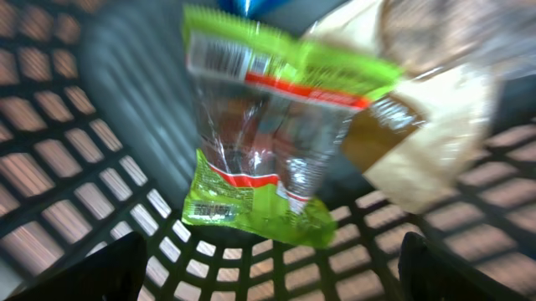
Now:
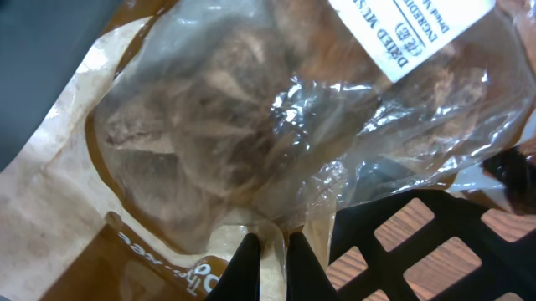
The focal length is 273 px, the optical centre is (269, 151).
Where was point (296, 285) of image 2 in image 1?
on the gripper
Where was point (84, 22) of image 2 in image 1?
out of view
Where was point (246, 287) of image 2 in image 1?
on the gripper
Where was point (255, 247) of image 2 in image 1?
on the gripper
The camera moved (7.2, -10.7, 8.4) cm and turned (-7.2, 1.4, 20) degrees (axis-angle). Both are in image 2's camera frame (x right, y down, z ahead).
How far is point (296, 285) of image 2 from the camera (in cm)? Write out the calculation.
Match in image 1: it moves with the camera, so can't triangulate
Depth ≈ 6.2 cm
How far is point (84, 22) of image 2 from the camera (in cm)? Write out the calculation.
Match in image 1: out of view, so can't triangulate
Depth ≈ 10.2 cm
